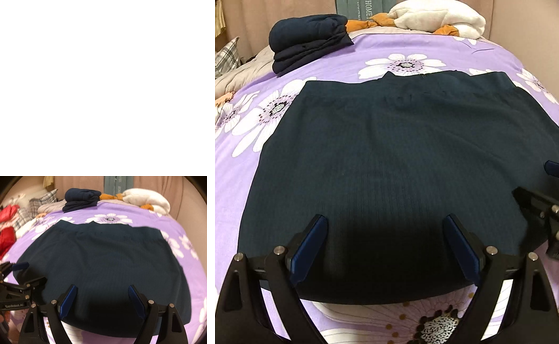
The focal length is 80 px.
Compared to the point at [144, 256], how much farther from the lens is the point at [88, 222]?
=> 192 mm
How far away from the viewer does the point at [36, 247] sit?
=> 211 mm
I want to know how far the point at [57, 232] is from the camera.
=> 264 mm
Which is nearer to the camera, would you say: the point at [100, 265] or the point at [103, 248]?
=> the point at [100, 265]
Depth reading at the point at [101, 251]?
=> 182 mm
